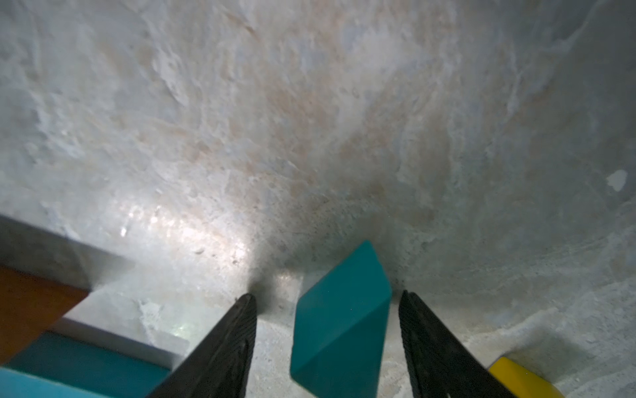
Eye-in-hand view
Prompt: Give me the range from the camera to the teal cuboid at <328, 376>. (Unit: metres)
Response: ~0.077 metres

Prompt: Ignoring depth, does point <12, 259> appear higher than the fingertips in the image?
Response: yes

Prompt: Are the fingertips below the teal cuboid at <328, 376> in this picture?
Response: no

